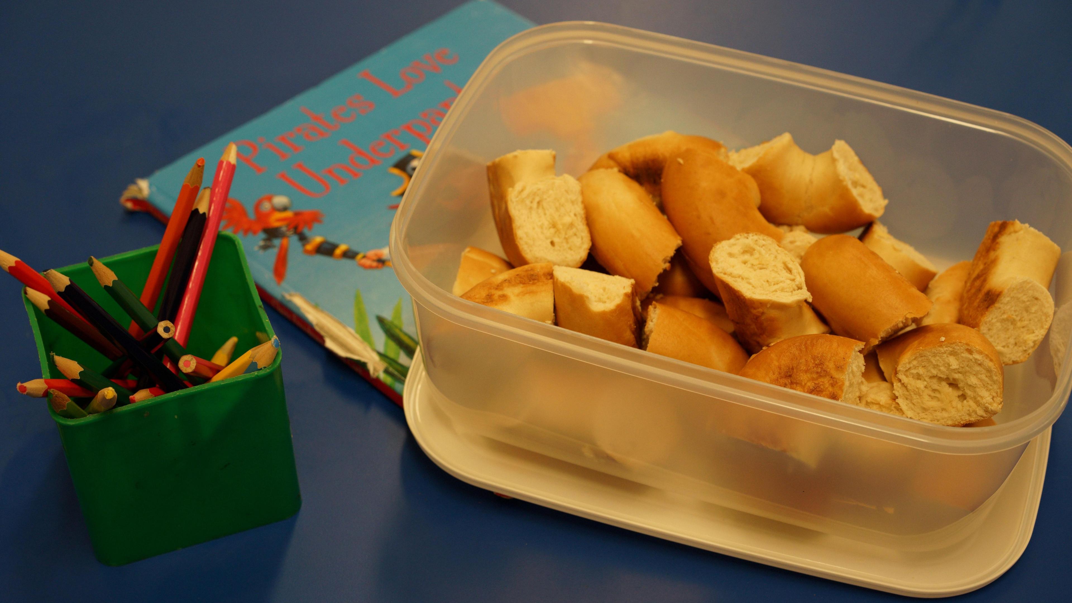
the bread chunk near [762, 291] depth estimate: 404 mm.
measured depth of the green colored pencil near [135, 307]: 364 mm.
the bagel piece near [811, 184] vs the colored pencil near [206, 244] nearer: The colored pencil.
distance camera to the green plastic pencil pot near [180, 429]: 368 mm.
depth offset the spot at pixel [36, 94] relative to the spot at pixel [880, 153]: 110 mm.
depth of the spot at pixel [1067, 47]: 631 mm.
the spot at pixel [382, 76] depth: 606 mm.
